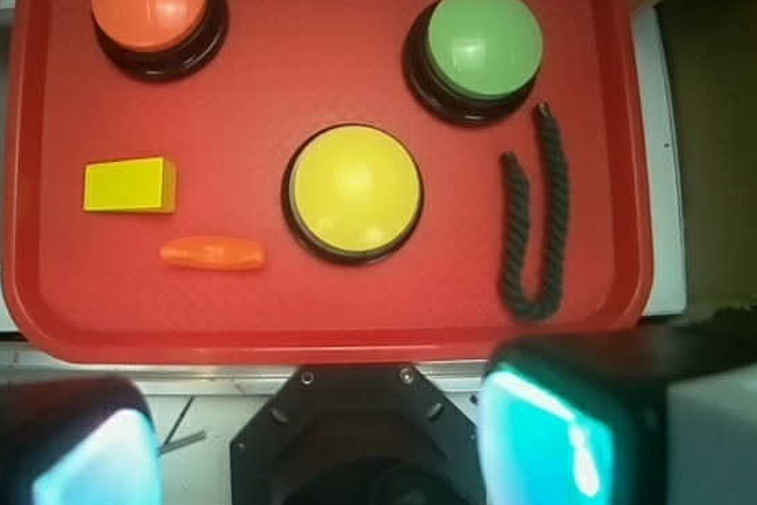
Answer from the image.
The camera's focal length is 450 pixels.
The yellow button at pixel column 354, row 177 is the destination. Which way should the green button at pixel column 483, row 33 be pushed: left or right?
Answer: left
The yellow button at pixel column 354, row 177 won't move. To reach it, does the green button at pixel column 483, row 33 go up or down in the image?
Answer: down
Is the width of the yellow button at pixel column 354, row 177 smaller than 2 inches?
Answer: nope
